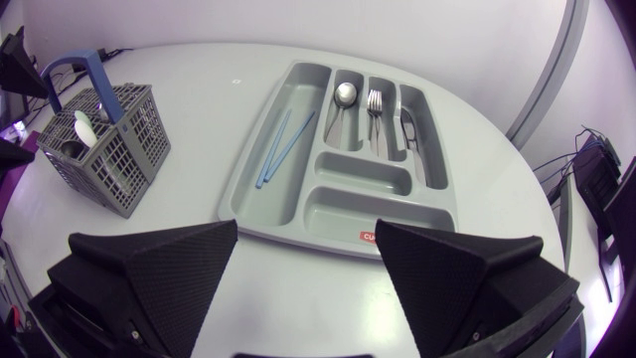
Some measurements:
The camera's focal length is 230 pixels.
What's the camera's distance to the fork at (375, 109)?
A. 16.3 inches
B. 7.9 inches
A. 16.3 inches
the depth at pixel (285, 94)?
A. 5.2 inches
B. 8.9 inches
C. 15.4 inches
D. 26.4 inches
C. 15.4 inches
How far is the spoon at (341, 99) from where the picture was taken?
A. 16.4 inches
B. 32.3 inches
A. 16.4 inches
Say how far pixel (341, 165) is from the spoon at (341, 99).
A. 3.8 inches
B. 7.1 inches
C. 13.1 inches
B. 7.1 inches
I'm trying to figure out if pixel (392, 154) or pixel (341, 165) is closer to the camera. Which?
A. pixel (341, 165)
B. pixel (392, 154)
A. pixel (341, 165)
What depth would a depth sensor at the camera report for pixel (264, 328)?
A. 33.8 inches
B. 7.1 inches
C. 3.2 inches
D. 15.5 inches
B. 7.1 inches
